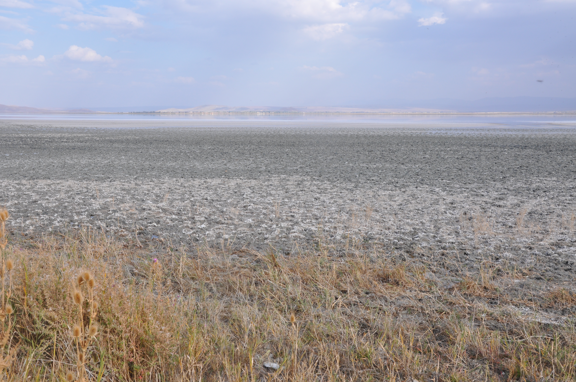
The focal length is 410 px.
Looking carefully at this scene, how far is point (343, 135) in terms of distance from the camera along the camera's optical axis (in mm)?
25625

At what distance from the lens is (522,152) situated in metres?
16.2

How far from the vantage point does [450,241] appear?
543 cm

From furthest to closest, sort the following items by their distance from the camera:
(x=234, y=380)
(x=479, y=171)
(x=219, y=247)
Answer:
(x=479, y=171), (x=219, y=247), (x=234, y=380)

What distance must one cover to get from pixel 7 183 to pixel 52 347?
28.3 ft

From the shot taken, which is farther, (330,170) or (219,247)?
(330,170)

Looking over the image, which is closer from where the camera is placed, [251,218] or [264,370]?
[264,370]

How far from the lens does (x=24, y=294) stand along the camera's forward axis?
2922 millimetres

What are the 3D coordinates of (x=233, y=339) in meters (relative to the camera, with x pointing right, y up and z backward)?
(-0.40, -1.09, -3.04)

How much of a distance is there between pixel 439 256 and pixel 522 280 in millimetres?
957

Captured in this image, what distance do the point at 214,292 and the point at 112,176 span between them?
7922 millimetres

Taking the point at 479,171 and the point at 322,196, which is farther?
the point at 479,171

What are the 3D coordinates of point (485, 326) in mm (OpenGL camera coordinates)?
(1513, -1040, -3176)

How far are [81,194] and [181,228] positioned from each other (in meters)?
3.45

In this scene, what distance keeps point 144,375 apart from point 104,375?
0.23 metres

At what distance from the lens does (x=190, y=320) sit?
3.14 meters

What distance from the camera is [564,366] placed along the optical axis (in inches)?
103

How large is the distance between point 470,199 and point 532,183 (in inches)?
104

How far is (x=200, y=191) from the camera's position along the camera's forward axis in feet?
28.8

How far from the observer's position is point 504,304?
3.59 m

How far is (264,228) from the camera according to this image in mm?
6098

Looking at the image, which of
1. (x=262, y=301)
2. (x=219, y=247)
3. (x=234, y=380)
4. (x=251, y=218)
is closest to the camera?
(x=234, y=380)

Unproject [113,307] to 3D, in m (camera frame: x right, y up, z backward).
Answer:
(-1.12, -0.75, -2.67)
